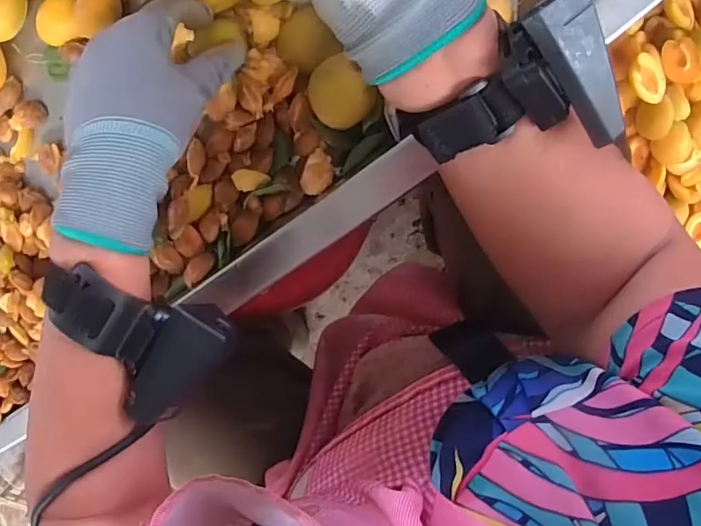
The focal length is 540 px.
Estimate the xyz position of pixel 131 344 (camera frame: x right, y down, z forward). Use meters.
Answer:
(-0.109, 0.044, 0.256)

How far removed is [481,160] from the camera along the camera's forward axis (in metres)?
0.23

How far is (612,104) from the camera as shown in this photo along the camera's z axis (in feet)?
0.65

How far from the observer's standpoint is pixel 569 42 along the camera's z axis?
184 millimetres

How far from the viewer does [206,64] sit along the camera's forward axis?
0.918 ft

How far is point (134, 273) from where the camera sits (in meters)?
0.26

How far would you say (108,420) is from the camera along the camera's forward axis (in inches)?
10.16

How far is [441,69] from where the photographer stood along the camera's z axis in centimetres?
21.5

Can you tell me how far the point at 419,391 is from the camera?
1.196 ft

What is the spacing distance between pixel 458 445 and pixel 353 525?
0.216 ft

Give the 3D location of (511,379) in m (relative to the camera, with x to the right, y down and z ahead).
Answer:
(0.087, 0.064, 0.278)

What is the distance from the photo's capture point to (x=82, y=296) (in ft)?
0.78

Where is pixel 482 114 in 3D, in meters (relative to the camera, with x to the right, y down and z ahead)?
(0.056, -0.061, 0.218)

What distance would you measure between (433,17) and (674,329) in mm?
175
